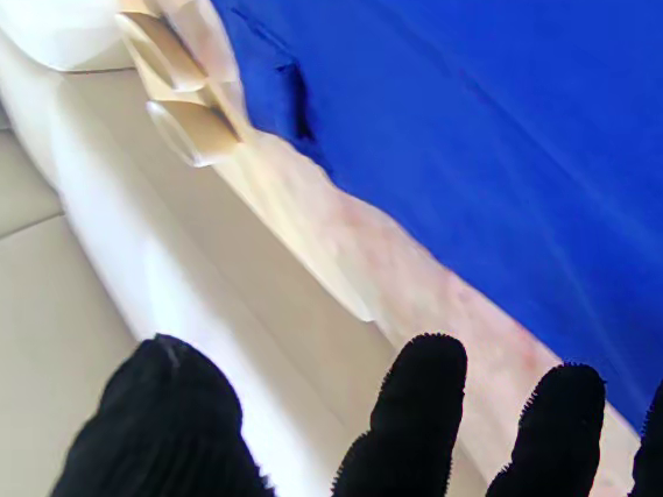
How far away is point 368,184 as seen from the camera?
1.189ft

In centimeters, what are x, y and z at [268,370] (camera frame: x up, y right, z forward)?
(-8.6, -4.2, 45.0)

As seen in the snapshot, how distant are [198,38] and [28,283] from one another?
1.055 ft

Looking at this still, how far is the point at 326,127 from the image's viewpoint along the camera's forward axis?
15.57 inches

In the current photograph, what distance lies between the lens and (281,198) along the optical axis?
56.4 centimetres

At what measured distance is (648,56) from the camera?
16.2 centimetres

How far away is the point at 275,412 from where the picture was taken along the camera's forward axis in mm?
426

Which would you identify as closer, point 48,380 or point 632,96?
point 632,96

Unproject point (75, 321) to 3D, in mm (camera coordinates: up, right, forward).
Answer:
(-57, -188, 506)

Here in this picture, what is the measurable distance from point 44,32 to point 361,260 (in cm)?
52.7

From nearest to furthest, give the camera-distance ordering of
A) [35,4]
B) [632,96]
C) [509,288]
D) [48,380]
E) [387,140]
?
[632,96], [509,288], [387,140], [48,380], [35,4]

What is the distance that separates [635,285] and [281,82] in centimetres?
28.8

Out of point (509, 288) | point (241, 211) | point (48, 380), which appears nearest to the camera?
point (509, 288)

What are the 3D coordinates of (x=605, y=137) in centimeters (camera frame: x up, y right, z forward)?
(3.3, 8.2, 18.4)

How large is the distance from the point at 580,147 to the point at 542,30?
37mm

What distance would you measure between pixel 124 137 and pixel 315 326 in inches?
11.32

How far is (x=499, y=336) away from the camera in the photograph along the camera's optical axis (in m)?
0.292

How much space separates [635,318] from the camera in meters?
0.186

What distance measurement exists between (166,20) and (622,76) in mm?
731

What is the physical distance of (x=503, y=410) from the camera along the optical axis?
0.309 m

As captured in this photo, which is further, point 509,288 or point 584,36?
point 509,288

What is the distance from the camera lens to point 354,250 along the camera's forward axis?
0.437 m

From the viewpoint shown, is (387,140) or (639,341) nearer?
(639,341)
